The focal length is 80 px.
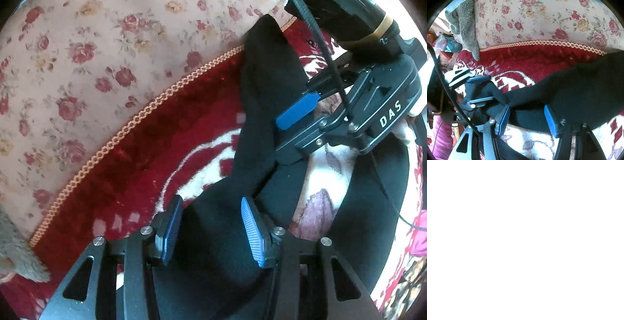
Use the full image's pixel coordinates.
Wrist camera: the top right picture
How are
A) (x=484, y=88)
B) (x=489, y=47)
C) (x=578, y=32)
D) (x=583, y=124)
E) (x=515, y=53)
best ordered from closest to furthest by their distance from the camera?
1. (x=583, y=124)
2. (x=578, y=32)
3. (x=484, y=88)
4. (x=515, y=53)
5. (x=489, y=47)

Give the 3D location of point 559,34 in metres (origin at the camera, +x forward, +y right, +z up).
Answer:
(0.104, 0.061, 0.097)

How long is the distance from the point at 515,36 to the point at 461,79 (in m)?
0.165

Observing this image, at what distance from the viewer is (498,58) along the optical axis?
0.247 metres

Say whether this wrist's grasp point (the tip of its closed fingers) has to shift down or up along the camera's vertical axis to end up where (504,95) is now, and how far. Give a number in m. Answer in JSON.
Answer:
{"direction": "up", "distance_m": 0.020}

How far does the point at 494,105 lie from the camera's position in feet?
0.479

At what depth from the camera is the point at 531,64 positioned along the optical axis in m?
0.168

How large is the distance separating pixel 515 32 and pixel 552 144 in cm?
24.0

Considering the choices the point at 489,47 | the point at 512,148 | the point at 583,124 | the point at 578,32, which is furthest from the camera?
the point at 489,47

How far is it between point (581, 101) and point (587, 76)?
3.8cm

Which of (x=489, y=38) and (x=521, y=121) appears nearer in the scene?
(x=521, y=121)

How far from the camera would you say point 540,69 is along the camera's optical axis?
15.3 cm

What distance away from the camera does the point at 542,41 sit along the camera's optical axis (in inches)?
5.37

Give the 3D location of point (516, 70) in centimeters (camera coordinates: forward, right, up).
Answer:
(18.4, -2.4, 4.0)

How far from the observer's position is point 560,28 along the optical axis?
0.094 meters

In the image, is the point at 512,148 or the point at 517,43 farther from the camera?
the point at 517,43

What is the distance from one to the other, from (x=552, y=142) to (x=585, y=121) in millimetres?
61

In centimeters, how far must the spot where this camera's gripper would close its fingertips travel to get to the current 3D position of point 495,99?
6.9

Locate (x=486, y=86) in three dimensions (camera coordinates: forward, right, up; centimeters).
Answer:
(15.4, -8.9, 0.1)

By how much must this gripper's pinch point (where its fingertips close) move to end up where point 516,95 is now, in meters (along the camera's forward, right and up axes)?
(0.005, -0.019, 0.022)

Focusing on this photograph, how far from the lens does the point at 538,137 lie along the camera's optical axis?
106 millimetres

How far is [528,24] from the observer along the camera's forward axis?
117 mm

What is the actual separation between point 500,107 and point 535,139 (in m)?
0.088

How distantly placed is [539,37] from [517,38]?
59 mm

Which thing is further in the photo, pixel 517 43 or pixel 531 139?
pixel 517 43

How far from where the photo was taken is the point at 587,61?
0.329ft

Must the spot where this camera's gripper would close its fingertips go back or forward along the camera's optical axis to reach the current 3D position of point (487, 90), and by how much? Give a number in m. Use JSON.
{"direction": "forward", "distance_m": 0.021}
